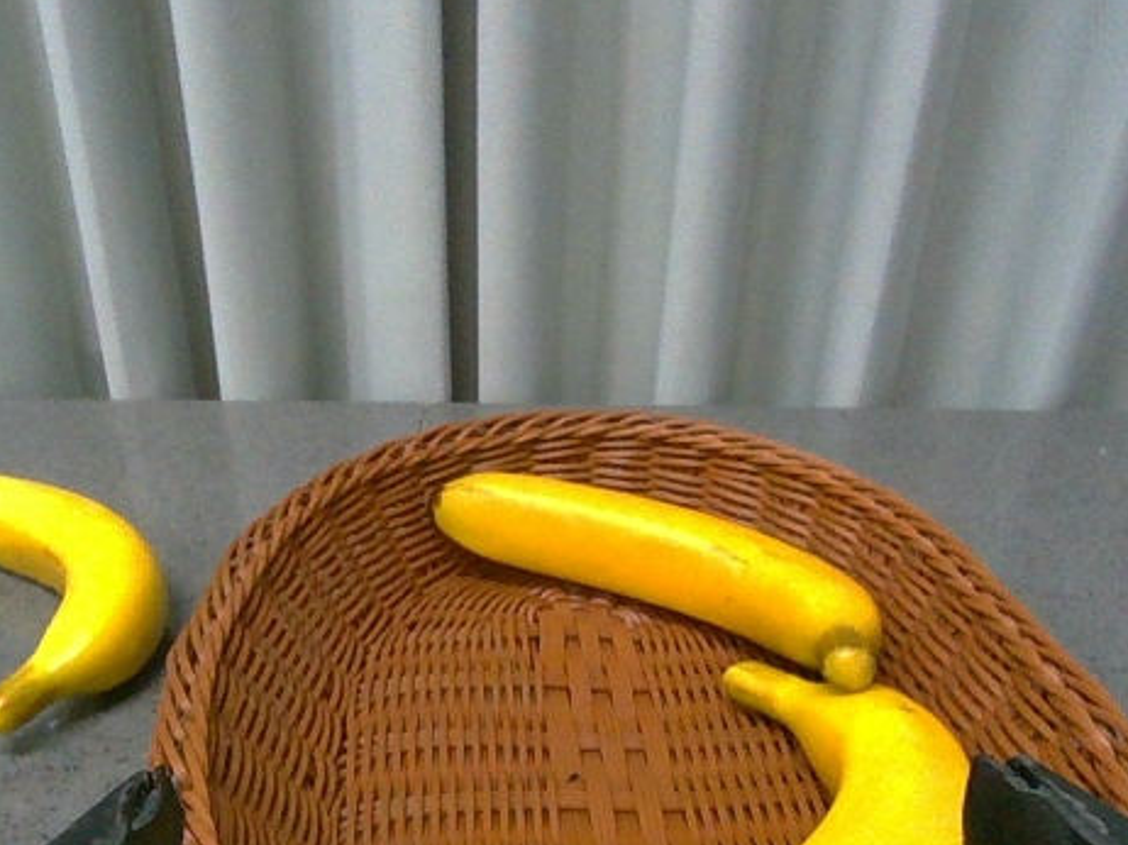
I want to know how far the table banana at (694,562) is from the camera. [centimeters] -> about 36.5 cm
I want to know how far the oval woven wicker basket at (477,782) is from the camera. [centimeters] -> about 31.2 cm
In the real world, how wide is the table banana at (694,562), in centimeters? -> about 3.9 cm
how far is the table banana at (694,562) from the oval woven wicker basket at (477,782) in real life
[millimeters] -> about 120 mm
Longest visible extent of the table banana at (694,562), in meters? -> about 0.177 m
